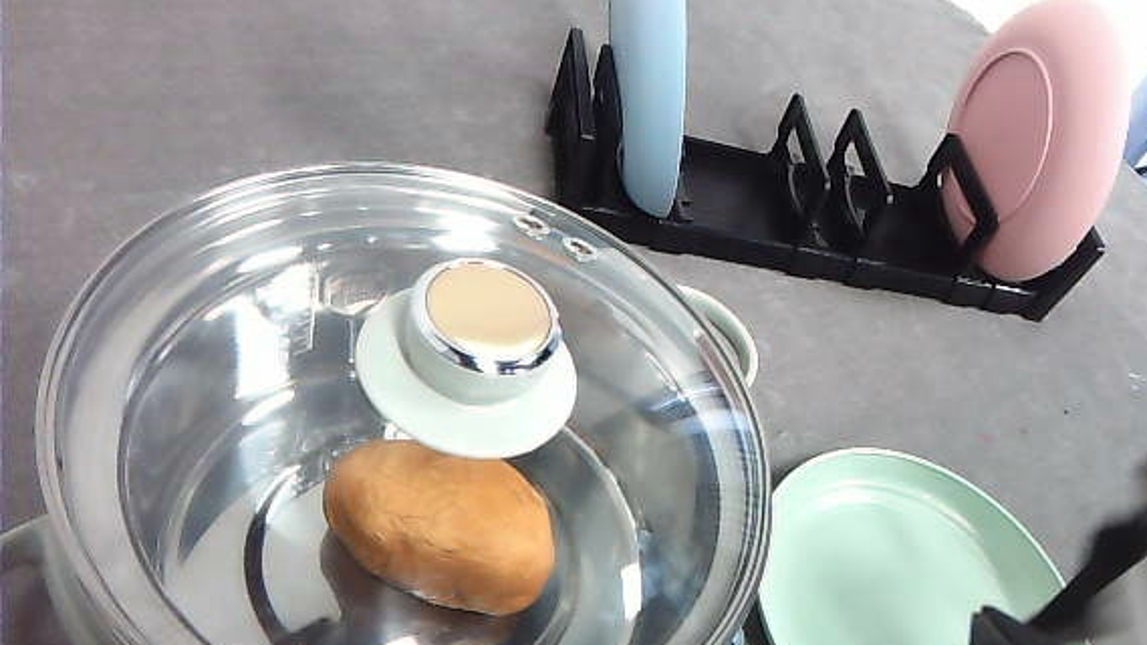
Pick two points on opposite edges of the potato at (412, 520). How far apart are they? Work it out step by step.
Real size ≈ 8.8 cm
Opposite edges: (326, 502), (553, 550)
Apparent size = √((553 - 326)² + (550 - 502)²) = 232 px
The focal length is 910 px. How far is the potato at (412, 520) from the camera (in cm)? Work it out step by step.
Depth = focal length · real size / apparent size = 910 · 8.8 / 232 = 34.5 cm
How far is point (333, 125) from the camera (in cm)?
61.2
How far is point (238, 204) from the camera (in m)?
0.331
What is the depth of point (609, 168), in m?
0.595
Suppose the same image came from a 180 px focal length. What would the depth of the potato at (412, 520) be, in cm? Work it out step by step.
Depth = focal length · real size / apparent size = 180 · 8.8 / 232 = 6.8 cm
